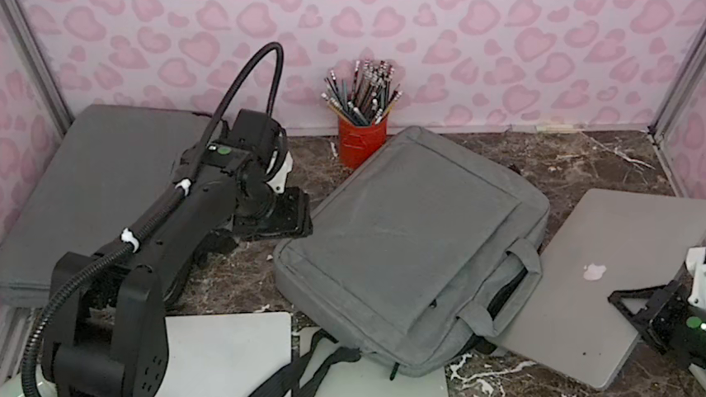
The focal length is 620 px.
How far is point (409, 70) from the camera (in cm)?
116.7
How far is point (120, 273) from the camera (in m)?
0.535
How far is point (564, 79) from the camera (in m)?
1.181
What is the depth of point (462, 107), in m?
1.241
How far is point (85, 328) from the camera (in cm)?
55.2
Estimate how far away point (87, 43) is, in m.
1.113
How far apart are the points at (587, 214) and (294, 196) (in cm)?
48.1
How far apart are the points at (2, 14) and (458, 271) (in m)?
0.849
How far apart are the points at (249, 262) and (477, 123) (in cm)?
55.2
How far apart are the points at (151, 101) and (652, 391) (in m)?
1.001
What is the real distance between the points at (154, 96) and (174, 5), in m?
0.215
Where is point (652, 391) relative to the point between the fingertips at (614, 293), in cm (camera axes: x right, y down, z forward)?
9.3, 15.7, 8.3
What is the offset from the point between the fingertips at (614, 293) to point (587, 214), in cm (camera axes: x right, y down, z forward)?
3.6, -9.6, 17.6
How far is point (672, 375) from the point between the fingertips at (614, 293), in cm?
21.0
